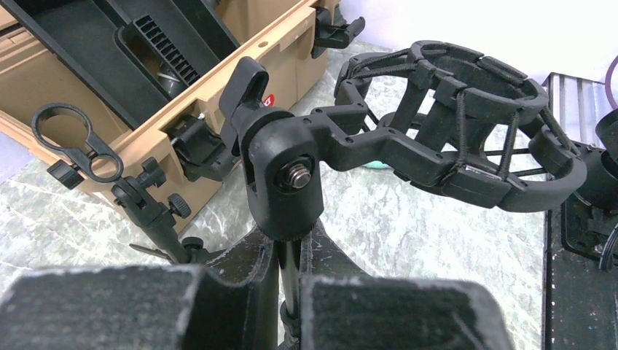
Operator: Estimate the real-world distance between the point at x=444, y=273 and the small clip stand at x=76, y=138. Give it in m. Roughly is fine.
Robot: 0.51 meters
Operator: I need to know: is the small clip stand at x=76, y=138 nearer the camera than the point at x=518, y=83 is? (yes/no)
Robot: no
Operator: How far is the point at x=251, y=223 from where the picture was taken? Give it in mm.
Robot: 409 millimeters
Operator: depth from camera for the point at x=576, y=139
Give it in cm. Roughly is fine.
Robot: 50 centimeters
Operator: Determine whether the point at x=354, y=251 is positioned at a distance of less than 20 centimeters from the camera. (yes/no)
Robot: no
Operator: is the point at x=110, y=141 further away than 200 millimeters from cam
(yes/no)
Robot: yes
